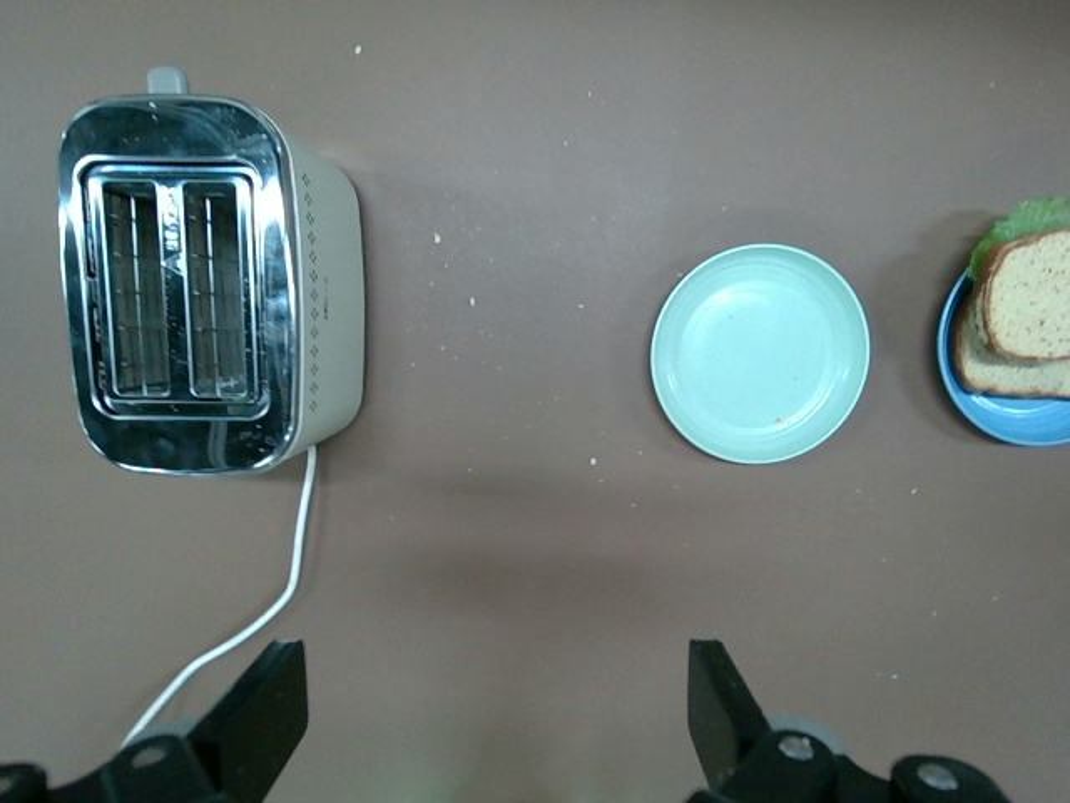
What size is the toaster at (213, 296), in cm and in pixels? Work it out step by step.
Actual size ≈ 24.3 cm
Edge pixels: (204, 95), (221, 471)
Size in the image = √((221 - 204)² + (471 - 95)²) = 376 px
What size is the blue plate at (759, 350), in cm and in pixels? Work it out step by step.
Actual size ≈ 19.9 cm
Edge pixels: (759, 245), (759, 462)
Size in the image = 462 - 245 = 217 px
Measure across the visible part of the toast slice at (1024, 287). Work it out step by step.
Actual size ≈ 10.1 cm
Edge pixels: (1024, 238), (1024, 358)
Size in the image = 358 - 238 = 120 px
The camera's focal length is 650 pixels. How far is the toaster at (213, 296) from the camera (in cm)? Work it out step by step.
Distance = focal length · actual size / size in the image = 650 · 24.3 / 376 = 42.0 cm
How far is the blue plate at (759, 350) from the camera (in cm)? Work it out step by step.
Distance = focal length · actual size / size in the image = 650 · 19.9 / 217 = 59.6 cm
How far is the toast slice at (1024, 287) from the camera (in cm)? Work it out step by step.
Distance = focal length · actual size / size in the image = 650 · 10.1 / 120 = 54.7 cm
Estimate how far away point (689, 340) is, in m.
0.60
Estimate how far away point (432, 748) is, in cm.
66.5
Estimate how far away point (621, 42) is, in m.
0.57
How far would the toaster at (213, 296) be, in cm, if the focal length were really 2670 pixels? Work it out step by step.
Distance = focal length · actual size / size in the image = 2670 · 24.3 / 376 = 172.6 cm
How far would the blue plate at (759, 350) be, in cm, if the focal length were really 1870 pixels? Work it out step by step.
Distance = focal length · actual size / size in the image = 1870 · 19.9 / 217 = 171.5 cm
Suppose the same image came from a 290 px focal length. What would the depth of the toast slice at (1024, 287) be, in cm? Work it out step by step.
Distance = focal length · actual size / size in the image = 290 · 10.1 / 120 = 24.4 cm
